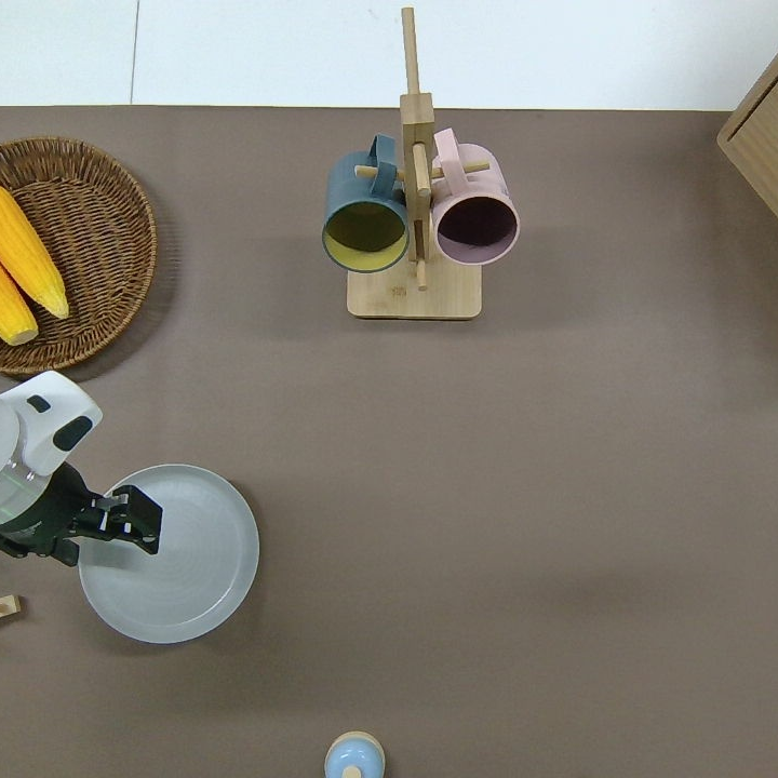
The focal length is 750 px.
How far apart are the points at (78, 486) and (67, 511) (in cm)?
2.3
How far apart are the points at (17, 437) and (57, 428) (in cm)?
3.0
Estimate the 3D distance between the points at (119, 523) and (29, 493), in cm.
12.3
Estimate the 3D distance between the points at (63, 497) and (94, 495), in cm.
4.2
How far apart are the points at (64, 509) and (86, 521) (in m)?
0.044
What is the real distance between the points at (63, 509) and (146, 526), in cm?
8.0
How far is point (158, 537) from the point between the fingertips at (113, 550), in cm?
5.2
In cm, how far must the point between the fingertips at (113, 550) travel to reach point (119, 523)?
7.5
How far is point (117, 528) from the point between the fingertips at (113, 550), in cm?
7.6
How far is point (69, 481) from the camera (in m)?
0.622
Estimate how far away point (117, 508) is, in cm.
65.5
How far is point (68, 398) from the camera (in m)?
0.595
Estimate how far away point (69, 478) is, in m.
0.624
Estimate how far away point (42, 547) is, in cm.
67.5
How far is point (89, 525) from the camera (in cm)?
66.1
